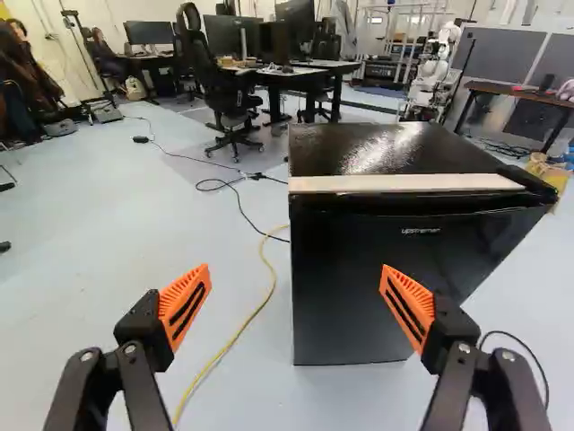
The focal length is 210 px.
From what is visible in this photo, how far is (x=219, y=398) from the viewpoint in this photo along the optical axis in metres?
0.759

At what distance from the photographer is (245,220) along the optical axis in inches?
60.20

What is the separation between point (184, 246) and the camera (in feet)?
4.409

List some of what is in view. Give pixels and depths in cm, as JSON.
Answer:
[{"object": "boxy black fridge", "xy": [345, 313], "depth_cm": 57.3}]

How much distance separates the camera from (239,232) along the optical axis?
1.434m

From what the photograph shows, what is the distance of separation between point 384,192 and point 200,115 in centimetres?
430.3

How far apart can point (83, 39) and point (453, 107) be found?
22.361 feet

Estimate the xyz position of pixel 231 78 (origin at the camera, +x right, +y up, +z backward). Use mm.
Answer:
(-504, 1144, -1677)

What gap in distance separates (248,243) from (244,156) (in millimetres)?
1374

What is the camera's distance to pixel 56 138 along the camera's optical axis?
300.4 centimetres

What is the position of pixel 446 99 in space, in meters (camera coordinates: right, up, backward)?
(1.835, 1.520, -2.578)

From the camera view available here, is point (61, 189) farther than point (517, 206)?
Yes

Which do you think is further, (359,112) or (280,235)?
(359,112)

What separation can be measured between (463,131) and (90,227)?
421.3cm

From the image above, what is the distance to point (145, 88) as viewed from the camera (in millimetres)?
4790

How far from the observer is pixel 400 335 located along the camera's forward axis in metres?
0.684

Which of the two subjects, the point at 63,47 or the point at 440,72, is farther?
the point at 63,47

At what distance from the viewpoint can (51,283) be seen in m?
1.138
